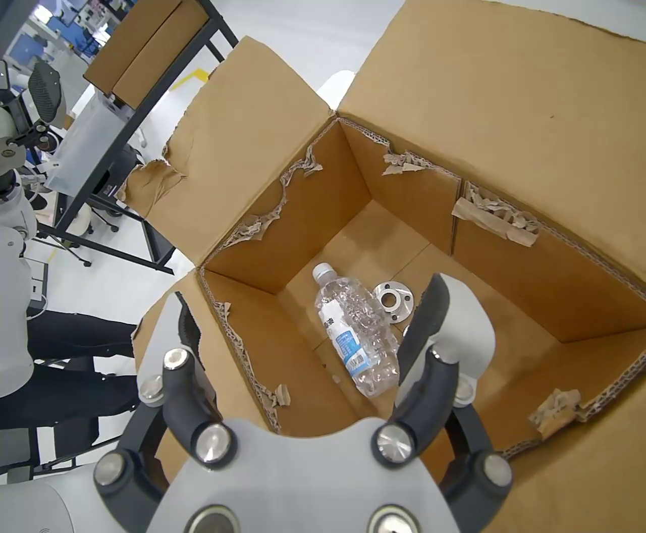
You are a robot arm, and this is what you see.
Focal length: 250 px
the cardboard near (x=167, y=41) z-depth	20.5 inches
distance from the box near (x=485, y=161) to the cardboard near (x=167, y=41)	30.3 inches
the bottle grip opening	2.9 inches
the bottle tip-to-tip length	6.8 inches
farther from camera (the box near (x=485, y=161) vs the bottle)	The bottle
